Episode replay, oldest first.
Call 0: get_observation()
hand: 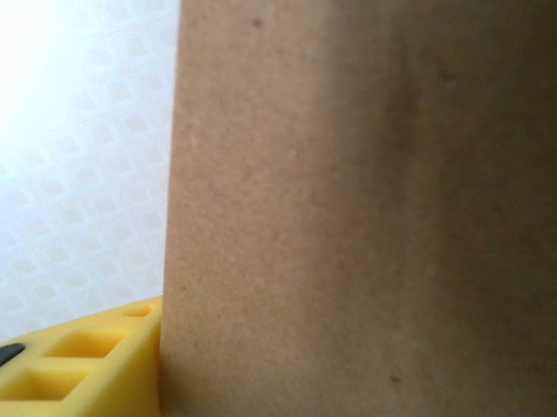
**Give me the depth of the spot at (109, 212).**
50 centimetres.

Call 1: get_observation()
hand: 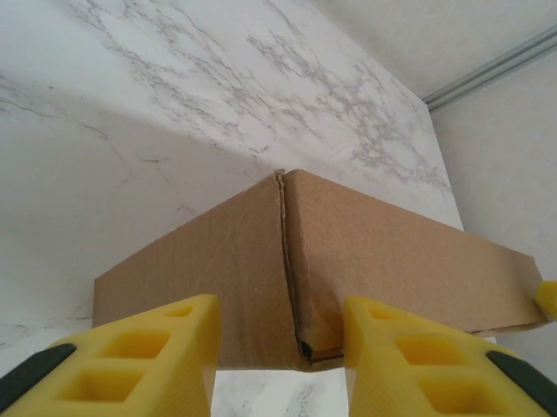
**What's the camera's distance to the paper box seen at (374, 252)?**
12 centimetres.

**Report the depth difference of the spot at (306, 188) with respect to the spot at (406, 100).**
-62 centimetres.

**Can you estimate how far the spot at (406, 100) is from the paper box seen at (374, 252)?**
69 centimetres.

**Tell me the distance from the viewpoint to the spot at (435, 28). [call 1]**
64 centimetres.

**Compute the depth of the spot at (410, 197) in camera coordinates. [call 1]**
56 centimetres.

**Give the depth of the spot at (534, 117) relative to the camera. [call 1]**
69 centimetres.

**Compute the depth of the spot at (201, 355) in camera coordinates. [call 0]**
6 centimetres.

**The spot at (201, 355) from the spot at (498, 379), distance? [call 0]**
5 centimetres.

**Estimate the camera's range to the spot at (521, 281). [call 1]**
23 centimetres.

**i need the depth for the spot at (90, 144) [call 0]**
47 centimetres.

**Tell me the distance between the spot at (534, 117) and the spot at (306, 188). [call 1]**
80 centimetres.

